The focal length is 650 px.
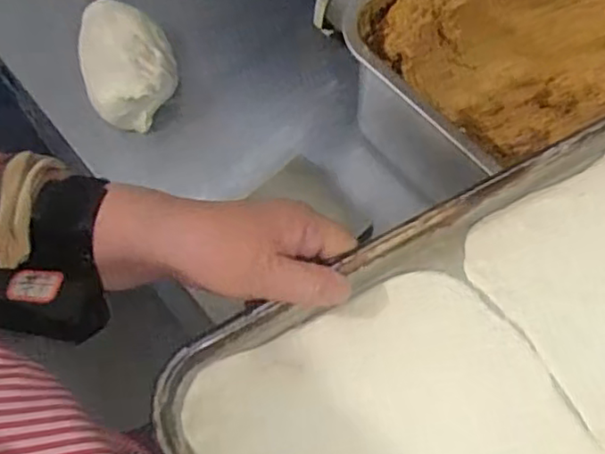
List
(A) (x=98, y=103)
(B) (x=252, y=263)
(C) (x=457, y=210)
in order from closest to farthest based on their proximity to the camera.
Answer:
(B) (x=252, y=263) → (C) (x=457, y=210) → (A) (x=98, y=103)

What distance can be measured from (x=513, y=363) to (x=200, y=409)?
17.5 centimetres

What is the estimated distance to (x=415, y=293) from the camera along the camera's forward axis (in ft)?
1.243

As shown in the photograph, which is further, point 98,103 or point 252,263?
point 98,103

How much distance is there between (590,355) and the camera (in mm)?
371

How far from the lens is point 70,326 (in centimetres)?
34.2

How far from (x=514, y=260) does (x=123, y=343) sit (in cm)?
39.9

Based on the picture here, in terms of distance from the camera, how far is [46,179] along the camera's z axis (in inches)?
14.80

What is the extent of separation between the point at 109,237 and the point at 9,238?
5.6 centimetres

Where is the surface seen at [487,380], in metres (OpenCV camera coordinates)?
(0.102, 0.085, 0.360)

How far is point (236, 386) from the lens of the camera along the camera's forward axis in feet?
1.182

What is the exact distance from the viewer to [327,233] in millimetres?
376

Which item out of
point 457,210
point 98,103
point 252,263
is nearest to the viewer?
point 252,263

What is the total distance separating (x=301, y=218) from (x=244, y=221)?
3.4 cm

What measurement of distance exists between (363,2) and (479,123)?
0.471 ft

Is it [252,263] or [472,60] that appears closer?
[252,263]

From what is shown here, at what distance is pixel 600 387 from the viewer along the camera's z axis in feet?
1.195

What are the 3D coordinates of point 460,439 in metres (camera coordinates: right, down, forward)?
(0.085, 0.115, 0.353)

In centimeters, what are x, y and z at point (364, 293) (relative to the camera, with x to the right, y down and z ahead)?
(3.6, 3.9, 38.2)

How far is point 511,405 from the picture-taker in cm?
35.7

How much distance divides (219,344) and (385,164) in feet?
1.073

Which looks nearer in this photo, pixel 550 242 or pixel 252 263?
pixel 252 263

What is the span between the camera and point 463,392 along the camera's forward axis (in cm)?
35.8
